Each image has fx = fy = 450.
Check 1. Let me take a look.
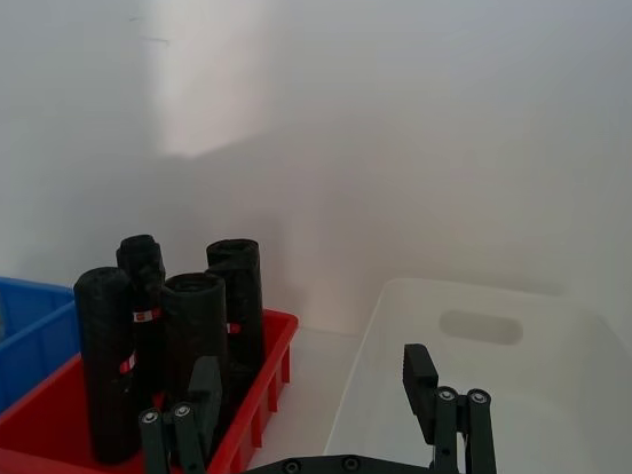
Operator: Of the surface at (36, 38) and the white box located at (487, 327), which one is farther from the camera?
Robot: surface at (36, 38)
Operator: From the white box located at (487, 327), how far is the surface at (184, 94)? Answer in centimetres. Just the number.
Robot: 42.5
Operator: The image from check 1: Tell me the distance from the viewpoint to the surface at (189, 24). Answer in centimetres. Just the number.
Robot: 49.8
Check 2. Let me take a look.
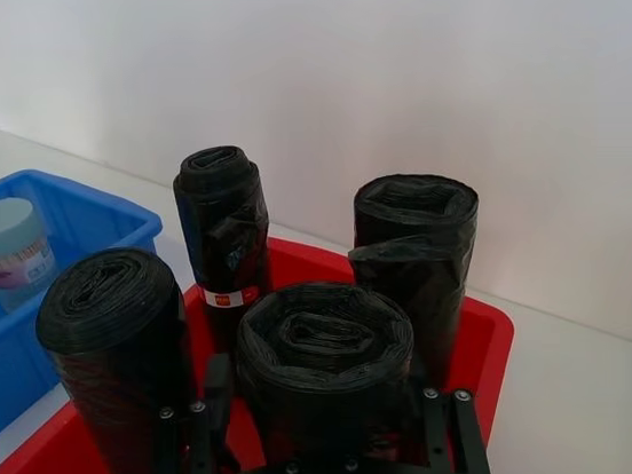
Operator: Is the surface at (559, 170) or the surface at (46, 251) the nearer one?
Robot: surface at (559, 170)
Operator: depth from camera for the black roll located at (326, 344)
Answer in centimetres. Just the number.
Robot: 12.4
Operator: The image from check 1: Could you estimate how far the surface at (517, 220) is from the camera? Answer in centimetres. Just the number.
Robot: 47.9
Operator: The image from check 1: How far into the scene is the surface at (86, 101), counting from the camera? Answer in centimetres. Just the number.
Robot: 56.2
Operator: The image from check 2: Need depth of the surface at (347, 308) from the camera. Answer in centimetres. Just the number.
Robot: 13.6
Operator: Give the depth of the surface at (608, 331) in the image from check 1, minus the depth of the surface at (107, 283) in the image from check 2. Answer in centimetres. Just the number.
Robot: 24.7
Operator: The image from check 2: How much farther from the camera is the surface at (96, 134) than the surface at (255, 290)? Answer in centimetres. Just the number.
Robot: 28.8
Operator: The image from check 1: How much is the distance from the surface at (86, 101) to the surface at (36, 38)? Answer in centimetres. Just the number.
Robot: 10.0
